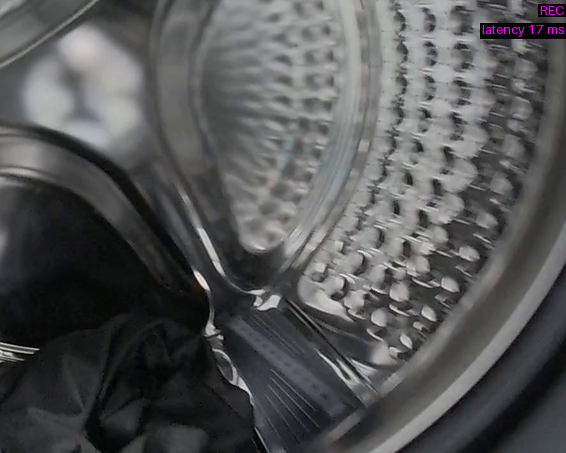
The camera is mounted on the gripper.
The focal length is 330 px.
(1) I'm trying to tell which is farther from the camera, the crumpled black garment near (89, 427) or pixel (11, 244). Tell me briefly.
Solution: Pixel (11, 244), it's more distant.
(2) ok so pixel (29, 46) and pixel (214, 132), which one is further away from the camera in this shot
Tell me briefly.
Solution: Pixel (214, 132).
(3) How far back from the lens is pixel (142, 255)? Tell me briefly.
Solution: Roughly 260 mm.
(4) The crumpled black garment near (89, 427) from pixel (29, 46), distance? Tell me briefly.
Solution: ~238 mm
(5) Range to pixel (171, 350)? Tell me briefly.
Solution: It's about 234 mm away.
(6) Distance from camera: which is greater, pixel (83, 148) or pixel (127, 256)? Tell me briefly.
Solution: pixel (127, 256)
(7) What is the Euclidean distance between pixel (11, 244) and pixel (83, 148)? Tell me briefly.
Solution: Best guess: 96 mm.
